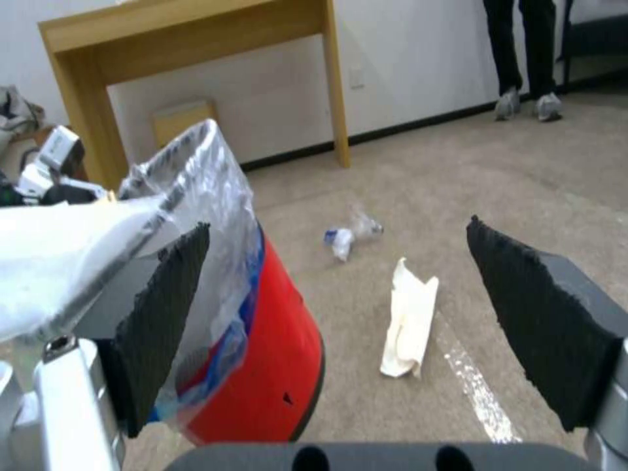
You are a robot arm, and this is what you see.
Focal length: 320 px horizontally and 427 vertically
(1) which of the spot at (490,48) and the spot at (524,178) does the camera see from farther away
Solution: Of the pair the spot at (490,48) and the spot at (524,178), the one farther out is the spot at (490,48).
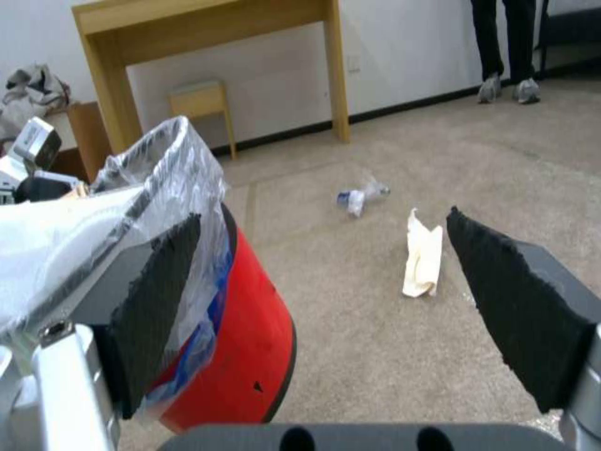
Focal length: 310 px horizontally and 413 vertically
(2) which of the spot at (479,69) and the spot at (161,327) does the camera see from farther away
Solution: Of the pair the spot at (479,69) and the spot at (161,327), the one farther out is the spot at (479,69).
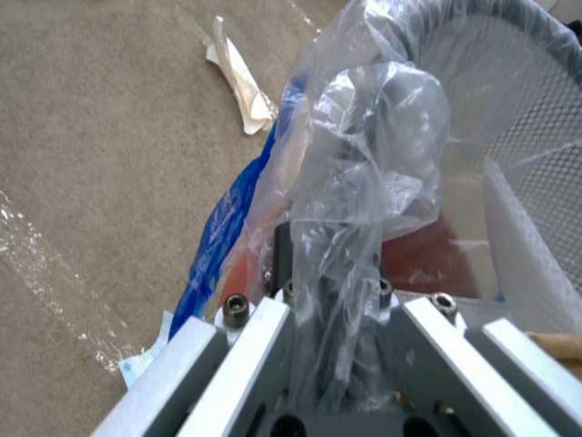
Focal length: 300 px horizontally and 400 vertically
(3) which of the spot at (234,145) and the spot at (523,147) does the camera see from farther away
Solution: Of the pair the spot at (234,145) and the spot at (523,147), the one farther out is the spot at (234,145).
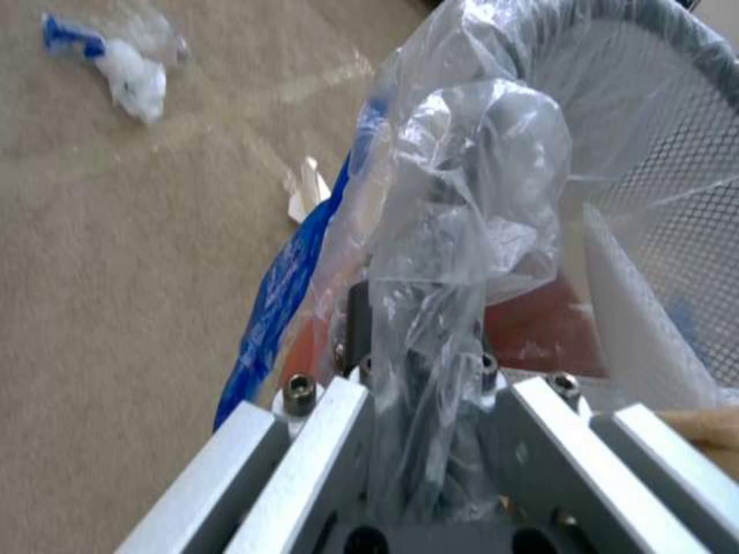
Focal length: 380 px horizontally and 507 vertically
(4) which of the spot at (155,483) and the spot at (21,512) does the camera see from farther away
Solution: Of the pair the spot at (155,483) and the spot at (21,512), the one farther out is the spot at (155,483).
